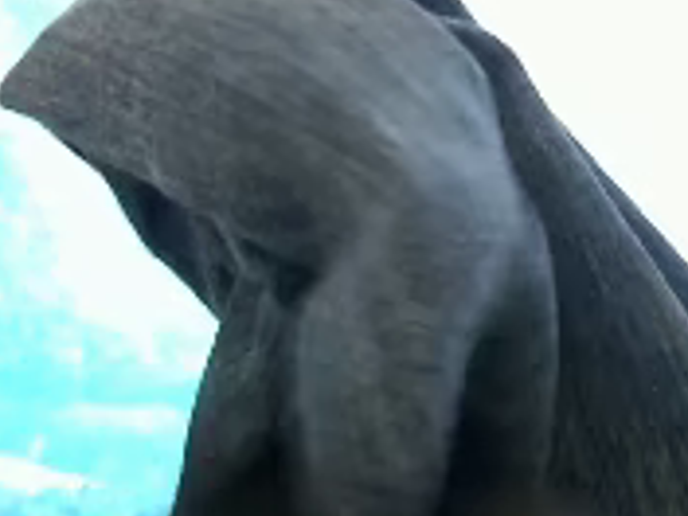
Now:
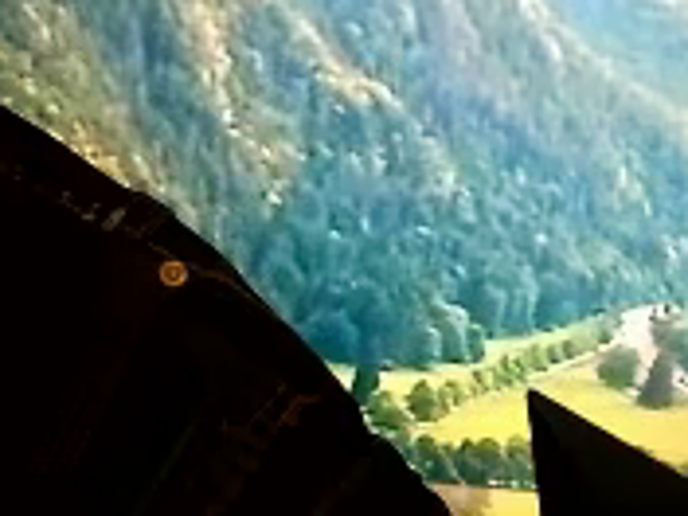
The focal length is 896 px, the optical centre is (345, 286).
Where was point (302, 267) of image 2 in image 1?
out of view
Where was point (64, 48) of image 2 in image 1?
out of view
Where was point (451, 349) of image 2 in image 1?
out of view
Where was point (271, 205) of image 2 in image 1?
out of view
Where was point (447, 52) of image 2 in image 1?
out of view
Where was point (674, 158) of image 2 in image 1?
out of view
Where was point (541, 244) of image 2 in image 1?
out of view
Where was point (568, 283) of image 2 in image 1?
out of view
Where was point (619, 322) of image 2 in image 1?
out of view
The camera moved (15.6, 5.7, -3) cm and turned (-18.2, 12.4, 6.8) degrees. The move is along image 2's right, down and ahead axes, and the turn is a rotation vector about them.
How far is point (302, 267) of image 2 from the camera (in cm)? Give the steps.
Match in image 1: out of view, so can't triangulate
Estimated depth ≈ 27.0 cm
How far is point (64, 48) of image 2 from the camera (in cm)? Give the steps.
Match in image 1: out of view, so can't triangulate
Estimated depth ≈ 26.1 cm
